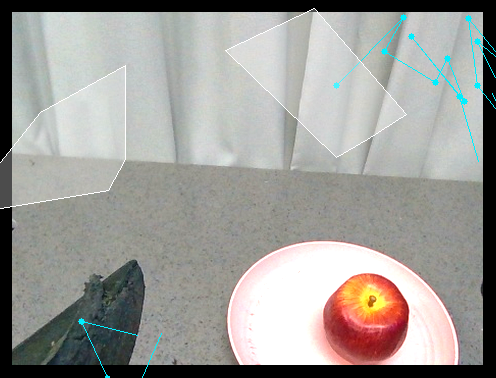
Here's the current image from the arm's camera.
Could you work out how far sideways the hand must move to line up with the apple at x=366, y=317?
right: 7.4 centimeters
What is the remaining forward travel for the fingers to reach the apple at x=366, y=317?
roughly 17.8 centimeters
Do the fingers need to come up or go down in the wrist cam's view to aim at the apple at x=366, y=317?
down
